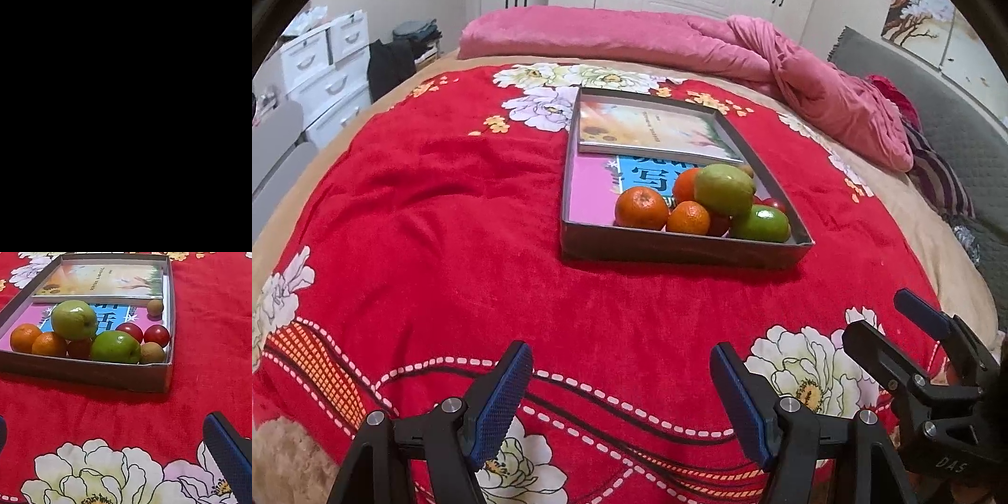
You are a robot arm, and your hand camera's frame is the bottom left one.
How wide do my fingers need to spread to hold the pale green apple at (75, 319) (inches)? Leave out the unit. 1.8
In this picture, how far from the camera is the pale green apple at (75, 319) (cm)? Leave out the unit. 22.2
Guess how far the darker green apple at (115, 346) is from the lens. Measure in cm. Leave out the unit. 21.4
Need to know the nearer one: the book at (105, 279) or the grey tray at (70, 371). grey tray
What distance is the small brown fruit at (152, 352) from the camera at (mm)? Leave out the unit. 232
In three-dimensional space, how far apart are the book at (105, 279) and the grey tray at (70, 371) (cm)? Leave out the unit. 22.4
